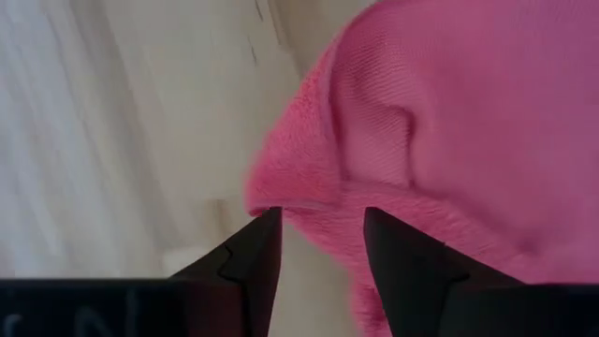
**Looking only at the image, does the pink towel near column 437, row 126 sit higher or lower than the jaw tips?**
higher

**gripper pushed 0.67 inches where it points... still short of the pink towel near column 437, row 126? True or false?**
true

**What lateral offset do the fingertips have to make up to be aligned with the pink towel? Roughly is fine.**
2 inches to the right

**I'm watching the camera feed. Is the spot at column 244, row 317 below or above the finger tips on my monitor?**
below

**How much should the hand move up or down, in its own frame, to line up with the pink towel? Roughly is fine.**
1 inch up

